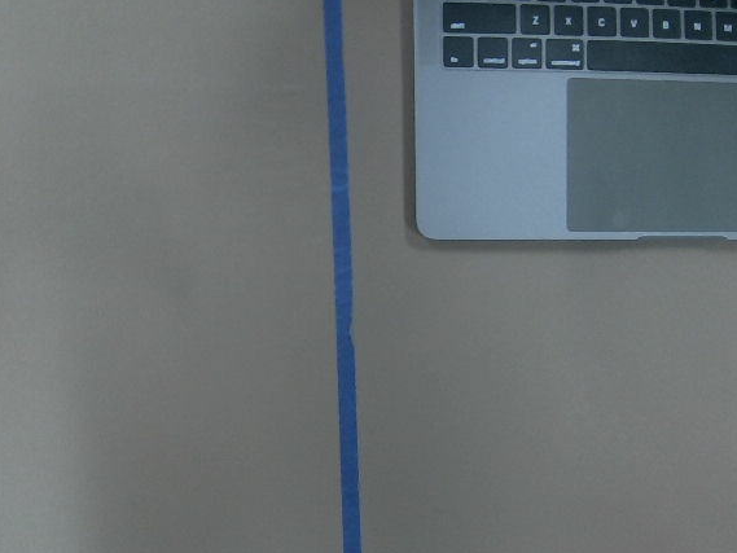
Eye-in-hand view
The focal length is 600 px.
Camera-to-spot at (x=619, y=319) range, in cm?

34.5 cm

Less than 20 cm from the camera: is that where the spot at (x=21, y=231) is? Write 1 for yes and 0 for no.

0

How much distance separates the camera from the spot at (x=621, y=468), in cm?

34.7 cm

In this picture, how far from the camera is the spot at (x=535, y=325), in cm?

34.0 cm

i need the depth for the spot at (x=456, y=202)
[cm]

33.0 cm

